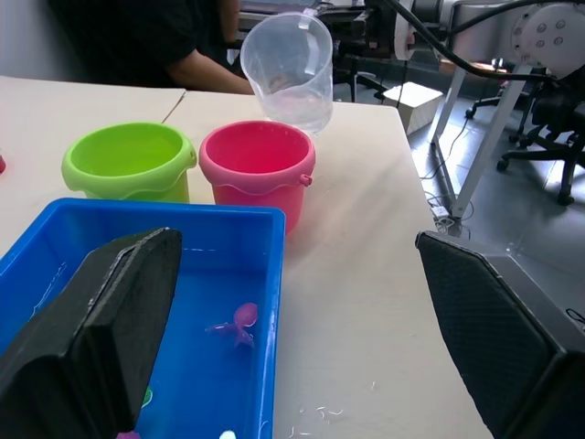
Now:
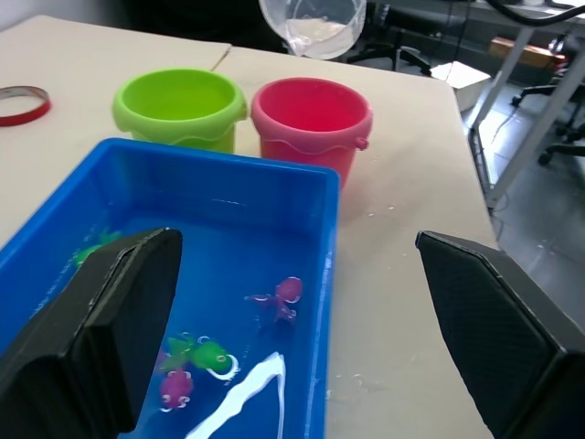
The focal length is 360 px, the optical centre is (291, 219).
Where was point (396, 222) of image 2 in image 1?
[350, 249]
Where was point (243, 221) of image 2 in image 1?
[200, 266]
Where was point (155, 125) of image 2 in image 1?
[104, 182]
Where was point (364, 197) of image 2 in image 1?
[318, 227]
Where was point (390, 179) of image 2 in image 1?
[343, 207]
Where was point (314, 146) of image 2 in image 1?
[261, 187]
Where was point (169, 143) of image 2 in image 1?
[119, 198]
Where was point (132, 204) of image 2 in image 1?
hidden
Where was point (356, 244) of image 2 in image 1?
[312, 276]
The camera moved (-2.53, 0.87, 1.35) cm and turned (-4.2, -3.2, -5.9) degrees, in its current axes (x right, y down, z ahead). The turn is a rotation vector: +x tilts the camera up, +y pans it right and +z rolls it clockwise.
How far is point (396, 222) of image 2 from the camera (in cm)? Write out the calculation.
In image 1: (350, 249)
Lens distortion: small
With the camera's turn undone = (350, 249) rotated by (4.2, 3.2, 5.9) degrees = (368, 230)
Shift in x = 368 - 396 = -28 px
Pixels from centre = 368 - 291 = 77 px
Depth = (focal length * move right - pixels from centre * move ahead) / shift = (360 * (-2.53) - 77 * 1.35) / (-28) = (-910.8 - 103.95) / (-28) = -1014.75 / (-28) = 36.2 cm
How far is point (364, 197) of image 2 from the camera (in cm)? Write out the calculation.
In image 1: (318, 227)
Lens distortion: small
With the camera's turn undone = (318, 227) rotated by (4.2, 3.2, 5.9) degrees = (339, 204)
Shift in x = 339 - 364 = -25 px
Pixels from centre = 339 - 291 = 48 px
Depth = (focal length * move right - pixels from centre * move ahead) / shift = (360 * (-2.53) - 48 * 1.35) / (-25) = (-910.8 - 64.8) / (-25) = -975.6 / (-25) = 39.0 cm
